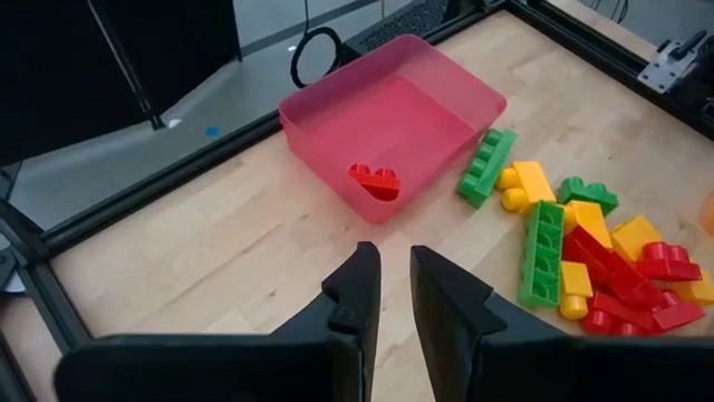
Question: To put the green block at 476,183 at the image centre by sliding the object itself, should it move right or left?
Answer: left

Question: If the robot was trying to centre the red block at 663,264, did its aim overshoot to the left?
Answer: yes

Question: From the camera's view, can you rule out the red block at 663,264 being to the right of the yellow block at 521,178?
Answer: no

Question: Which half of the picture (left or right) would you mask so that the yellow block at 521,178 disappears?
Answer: right

